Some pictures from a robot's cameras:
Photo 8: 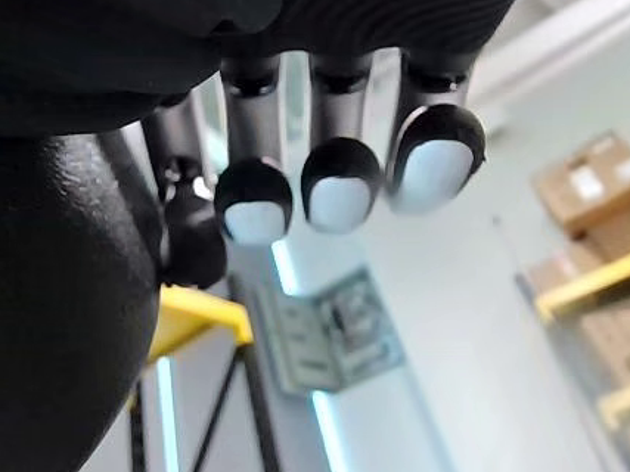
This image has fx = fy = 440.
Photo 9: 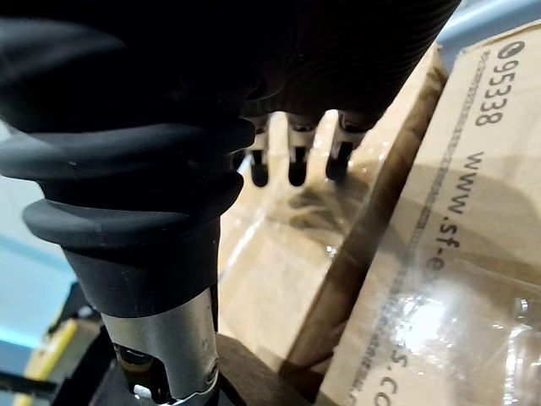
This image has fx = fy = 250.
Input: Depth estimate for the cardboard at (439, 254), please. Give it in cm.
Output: Approximately 12.9 centimetres
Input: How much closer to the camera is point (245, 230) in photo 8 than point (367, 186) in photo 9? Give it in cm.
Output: 6.0 centimetres
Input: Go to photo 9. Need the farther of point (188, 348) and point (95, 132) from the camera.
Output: Point (188, 348)
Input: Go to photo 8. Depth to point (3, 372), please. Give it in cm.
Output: Approximately 7.7 centimetres
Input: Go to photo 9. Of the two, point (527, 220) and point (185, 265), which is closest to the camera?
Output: Point (185, 265)
